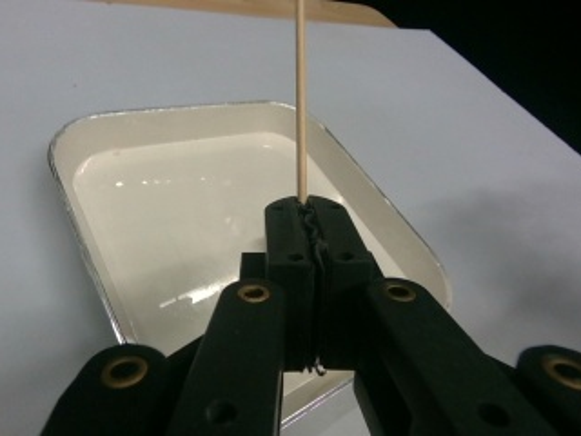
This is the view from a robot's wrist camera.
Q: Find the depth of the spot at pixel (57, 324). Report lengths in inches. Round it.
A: 5 in
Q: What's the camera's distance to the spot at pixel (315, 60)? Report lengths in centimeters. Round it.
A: 33 cm
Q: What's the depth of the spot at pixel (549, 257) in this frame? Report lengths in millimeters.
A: 281 mm
